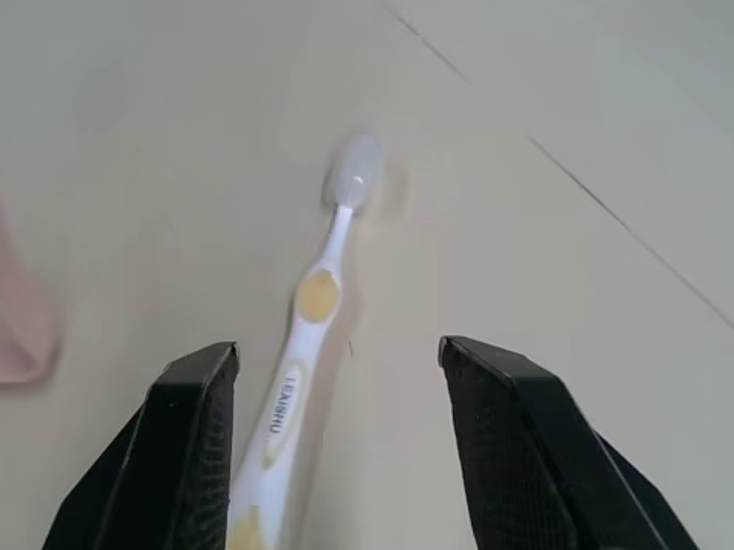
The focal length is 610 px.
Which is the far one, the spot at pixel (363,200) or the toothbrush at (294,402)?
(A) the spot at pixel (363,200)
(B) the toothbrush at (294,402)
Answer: (A)
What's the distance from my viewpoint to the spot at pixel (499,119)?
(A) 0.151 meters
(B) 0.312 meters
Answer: (B)
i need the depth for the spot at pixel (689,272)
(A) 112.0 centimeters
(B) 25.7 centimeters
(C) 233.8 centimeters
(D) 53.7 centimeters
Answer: (B)
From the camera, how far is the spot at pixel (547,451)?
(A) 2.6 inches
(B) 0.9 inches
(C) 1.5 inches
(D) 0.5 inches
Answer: (A)
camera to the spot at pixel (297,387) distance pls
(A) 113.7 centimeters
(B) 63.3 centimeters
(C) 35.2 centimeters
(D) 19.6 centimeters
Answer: (D)
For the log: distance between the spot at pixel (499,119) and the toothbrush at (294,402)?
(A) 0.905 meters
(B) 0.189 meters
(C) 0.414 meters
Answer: (B)
